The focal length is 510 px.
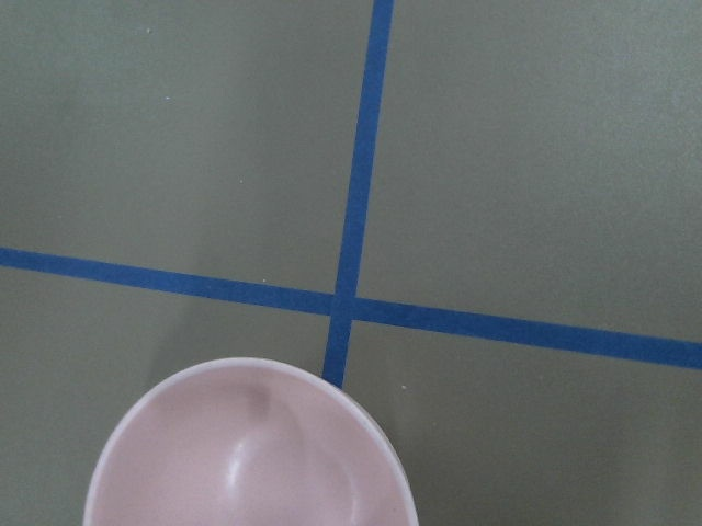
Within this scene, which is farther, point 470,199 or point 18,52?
point 18,52

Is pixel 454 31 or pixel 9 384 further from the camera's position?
pixel 9 384

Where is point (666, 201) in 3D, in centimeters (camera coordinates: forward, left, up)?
(20.3, -12.7, 2.4)

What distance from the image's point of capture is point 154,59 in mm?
271

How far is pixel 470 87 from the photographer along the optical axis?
228mm

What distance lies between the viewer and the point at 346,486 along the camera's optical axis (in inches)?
8.14

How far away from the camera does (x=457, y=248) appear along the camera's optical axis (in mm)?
220

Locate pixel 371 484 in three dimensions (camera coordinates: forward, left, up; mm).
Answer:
(197, -8, -87)

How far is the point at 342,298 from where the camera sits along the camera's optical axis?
228 millimetres

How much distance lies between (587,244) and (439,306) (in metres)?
0.065

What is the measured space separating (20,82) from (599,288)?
325 millimetres

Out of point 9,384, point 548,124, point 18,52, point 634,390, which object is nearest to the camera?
point 634,390

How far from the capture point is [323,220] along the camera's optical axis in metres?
0.236

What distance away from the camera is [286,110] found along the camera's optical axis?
0.815ft

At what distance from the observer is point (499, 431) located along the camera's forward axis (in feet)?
0.672

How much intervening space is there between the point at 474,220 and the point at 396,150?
1.90 inches

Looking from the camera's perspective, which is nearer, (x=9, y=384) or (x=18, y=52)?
(x=9, y=384)

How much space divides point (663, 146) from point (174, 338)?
232 millimetres

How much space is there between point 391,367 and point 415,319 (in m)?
0.023

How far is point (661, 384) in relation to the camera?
0.194 metres

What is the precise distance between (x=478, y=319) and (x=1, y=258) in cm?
25.4

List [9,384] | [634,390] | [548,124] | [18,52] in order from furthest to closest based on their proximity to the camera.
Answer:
[18,52], [9,384], [548,124], [634,390]

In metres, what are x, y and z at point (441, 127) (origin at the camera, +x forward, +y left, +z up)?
(0.229, -0.041, 0.061)
